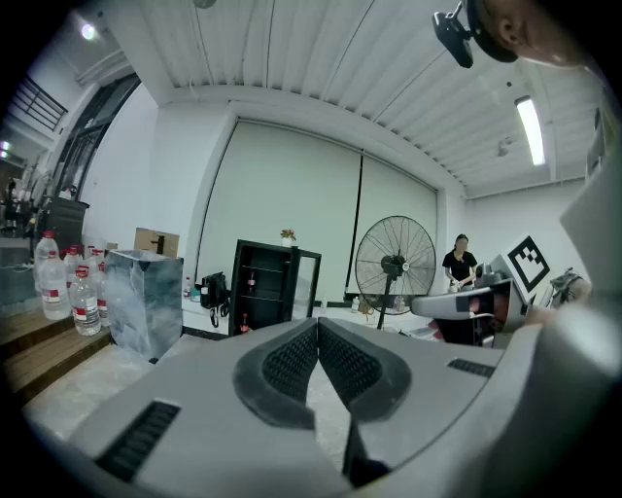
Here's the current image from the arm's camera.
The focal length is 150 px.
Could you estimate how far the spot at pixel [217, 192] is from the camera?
I'd estimate 1407 millimetres.
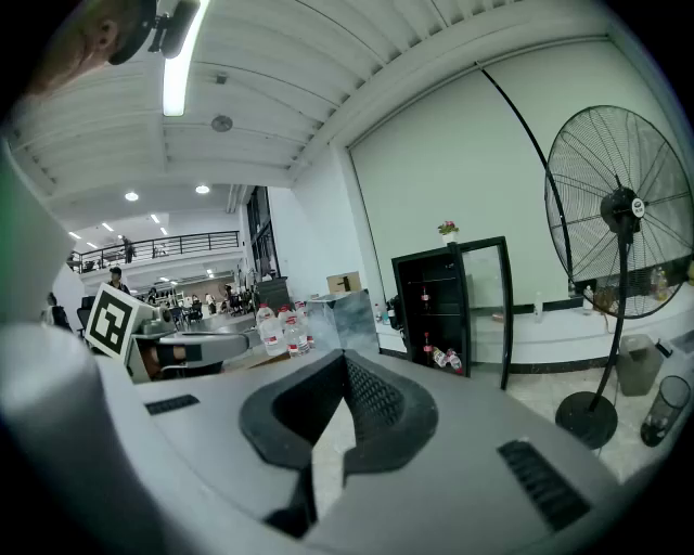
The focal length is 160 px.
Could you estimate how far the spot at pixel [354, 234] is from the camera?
I'd estimate 1769 millimetres.
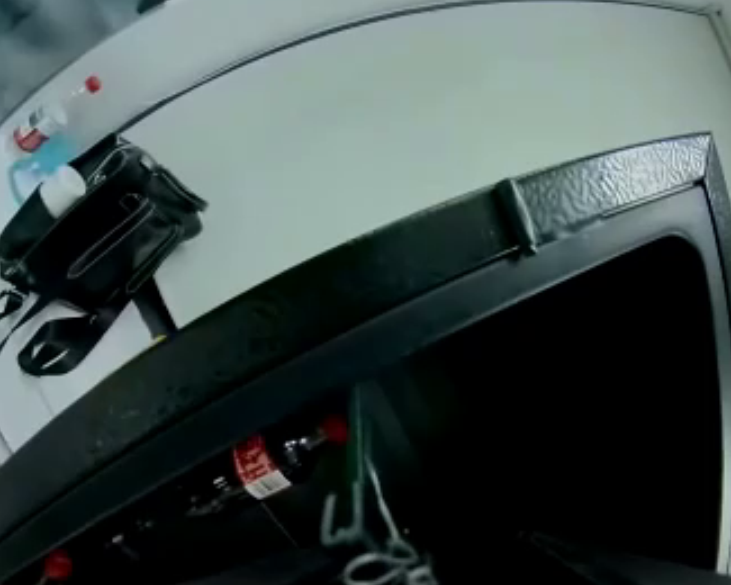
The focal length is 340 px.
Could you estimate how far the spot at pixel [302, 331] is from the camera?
I'd estimate 90 millimetres.
